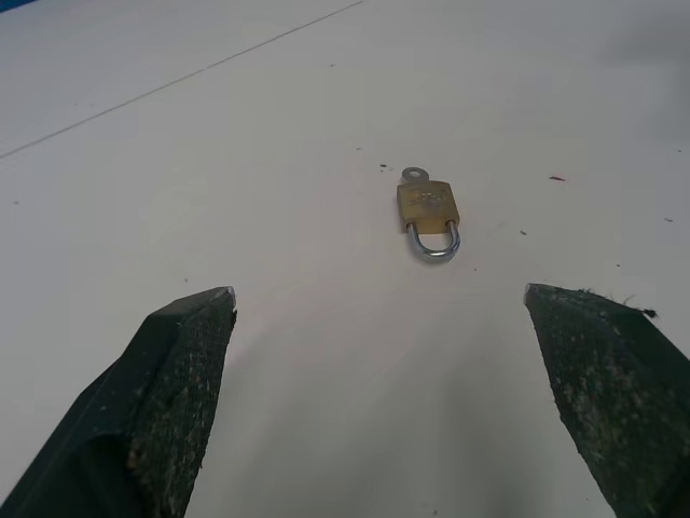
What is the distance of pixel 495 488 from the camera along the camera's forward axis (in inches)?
4.11

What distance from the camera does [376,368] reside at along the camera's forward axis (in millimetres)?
131

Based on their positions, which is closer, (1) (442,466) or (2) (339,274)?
(1) (442,466)

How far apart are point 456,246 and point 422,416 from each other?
0.213 ft

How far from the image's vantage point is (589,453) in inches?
3.03

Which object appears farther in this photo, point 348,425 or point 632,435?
point 348,425

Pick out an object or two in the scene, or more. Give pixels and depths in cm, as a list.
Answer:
- key (414, 174): 18.8 cm

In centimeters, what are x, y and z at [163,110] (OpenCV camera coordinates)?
(-9.6, -8.1, 23.1)

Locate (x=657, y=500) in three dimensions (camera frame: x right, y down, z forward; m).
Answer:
(0.046, 0.035, 0.062)

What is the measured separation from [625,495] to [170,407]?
0.073 metres

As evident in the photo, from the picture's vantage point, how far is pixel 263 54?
259 mm

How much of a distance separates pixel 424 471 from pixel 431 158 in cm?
13.2

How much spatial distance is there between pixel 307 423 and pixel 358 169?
0.373 feet

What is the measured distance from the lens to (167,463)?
0.215 ft

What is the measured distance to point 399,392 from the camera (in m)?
0.126

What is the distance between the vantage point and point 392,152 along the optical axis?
19.8cm

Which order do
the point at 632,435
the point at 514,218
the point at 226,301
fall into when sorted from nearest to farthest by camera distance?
the point at 632,435, the point at 226,301, the point at 514,218

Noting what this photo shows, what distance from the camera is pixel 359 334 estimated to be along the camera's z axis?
13.9 cm
